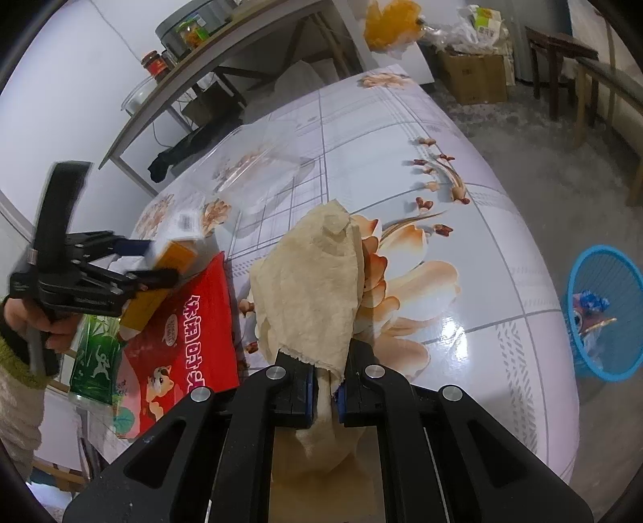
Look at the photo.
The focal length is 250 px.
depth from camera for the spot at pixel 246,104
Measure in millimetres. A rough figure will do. 987 millimeters
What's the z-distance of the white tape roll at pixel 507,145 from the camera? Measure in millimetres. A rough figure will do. This photo doesn't show any white tape roll.
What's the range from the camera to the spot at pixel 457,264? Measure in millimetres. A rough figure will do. 117 millimeters
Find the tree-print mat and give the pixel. This image doesn't seem to have a tree-print mat in it.
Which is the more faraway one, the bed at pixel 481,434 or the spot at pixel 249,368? I don't see any bed in this image.
